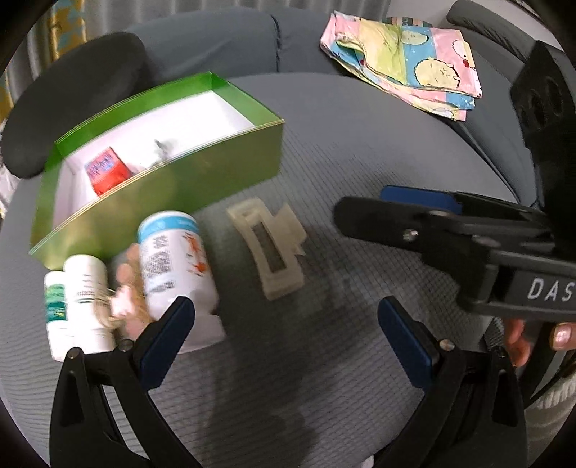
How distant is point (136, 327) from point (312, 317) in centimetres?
11.7

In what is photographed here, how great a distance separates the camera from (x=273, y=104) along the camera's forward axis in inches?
12.17

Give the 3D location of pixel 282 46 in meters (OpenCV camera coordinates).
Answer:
(-0.015, -0.441, 0.375)

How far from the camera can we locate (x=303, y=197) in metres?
0.204

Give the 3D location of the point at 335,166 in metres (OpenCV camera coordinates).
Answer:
(0.053, -0.078, 0.240)

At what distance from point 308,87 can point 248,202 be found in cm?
33.7

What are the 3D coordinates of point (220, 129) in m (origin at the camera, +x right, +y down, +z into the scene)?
(-0.081, -0.124, 0.231)

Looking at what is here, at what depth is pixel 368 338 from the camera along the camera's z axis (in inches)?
5.52

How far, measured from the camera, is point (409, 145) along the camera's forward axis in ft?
1.008

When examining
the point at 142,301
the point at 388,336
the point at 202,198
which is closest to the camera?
the point at 388,336

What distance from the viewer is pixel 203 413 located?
96 mm

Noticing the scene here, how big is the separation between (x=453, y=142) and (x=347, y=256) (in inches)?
18.95

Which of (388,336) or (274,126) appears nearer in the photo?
(388,336)

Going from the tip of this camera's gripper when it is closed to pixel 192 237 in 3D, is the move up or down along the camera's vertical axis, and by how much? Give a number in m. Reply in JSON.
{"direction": "up", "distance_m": 0.033}

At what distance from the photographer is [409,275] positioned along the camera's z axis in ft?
0.569

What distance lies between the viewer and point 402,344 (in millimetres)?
74

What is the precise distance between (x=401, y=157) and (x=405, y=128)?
5.19 inches

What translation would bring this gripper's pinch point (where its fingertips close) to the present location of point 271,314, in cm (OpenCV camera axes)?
(-1.2, 1.9, 1.1)

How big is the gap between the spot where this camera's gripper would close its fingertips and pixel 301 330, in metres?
0.032

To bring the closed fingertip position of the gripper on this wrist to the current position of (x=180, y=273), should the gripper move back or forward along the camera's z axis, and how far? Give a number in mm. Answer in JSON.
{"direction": "back", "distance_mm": 27}

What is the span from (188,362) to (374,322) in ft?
0.439

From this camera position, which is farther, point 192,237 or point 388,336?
point 192,237

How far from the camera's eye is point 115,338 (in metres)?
0.105

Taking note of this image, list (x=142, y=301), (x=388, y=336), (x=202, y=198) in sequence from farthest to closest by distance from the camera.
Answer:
(x=202, y=198) → (x=142, y=301) → (x=388, y=336)

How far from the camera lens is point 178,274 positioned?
10.2 cm

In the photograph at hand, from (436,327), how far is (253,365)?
154mm

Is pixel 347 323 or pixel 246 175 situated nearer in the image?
pixel 347 323
